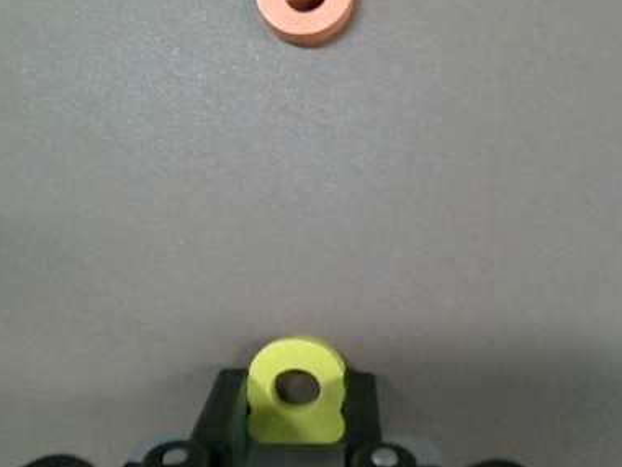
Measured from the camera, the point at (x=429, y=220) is 161 millimetres away.
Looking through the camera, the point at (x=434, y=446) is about 161 millimetres away.
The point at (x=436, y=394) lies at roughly 162 millimetres from the camera.
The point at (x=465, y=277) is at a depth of 161 millimetres.
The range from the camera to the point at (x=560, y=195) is 158 millimetres.
